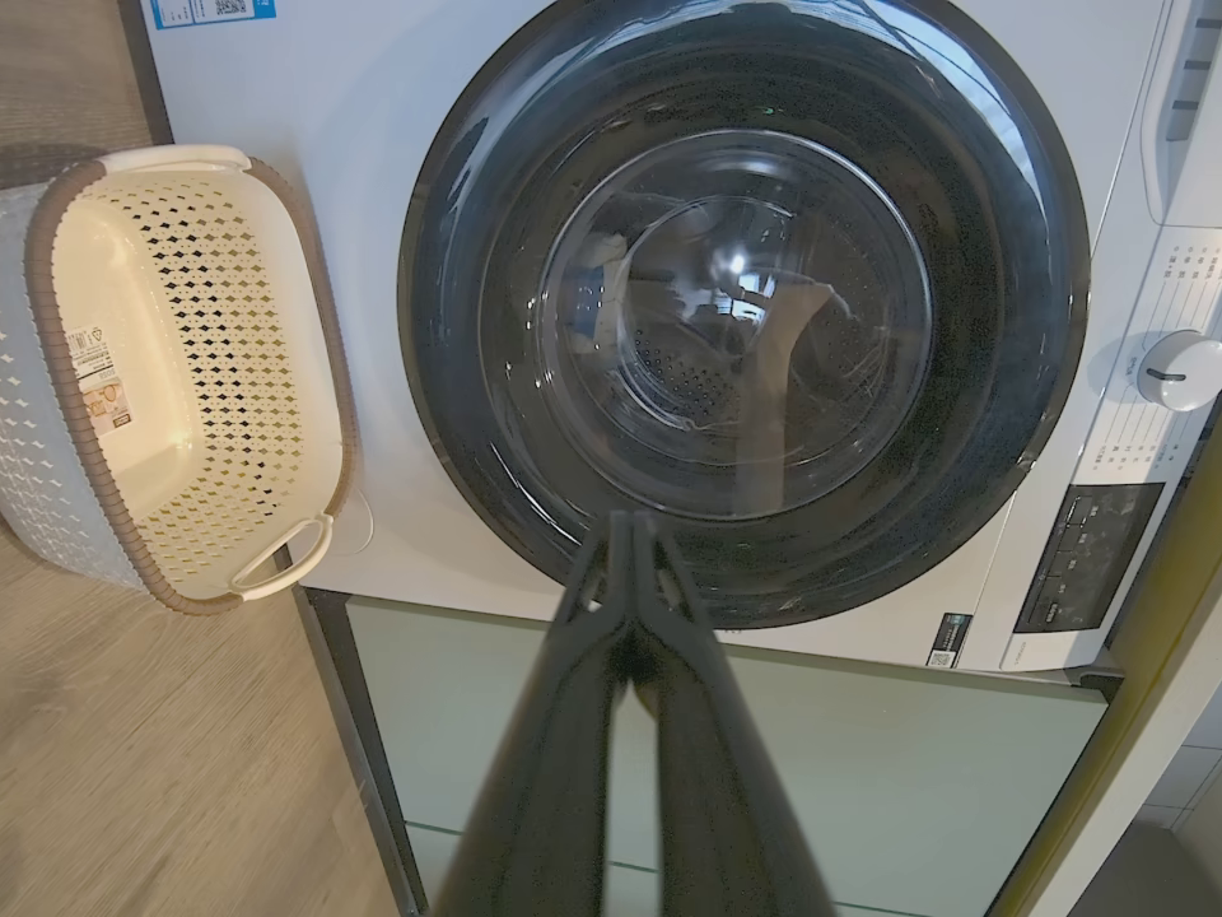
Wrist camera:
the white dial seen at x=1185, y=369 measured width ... 5.5 centimeters.
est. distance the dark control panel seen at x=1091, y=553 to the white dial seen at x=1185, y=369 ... 15.7 centimeters.
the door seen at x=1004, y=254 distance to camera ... 38.0 centimeters.
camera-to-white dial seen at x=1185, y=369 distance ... 40.4 centimeters.
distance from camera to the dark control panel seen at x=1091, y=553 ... 48.0 centimeters.
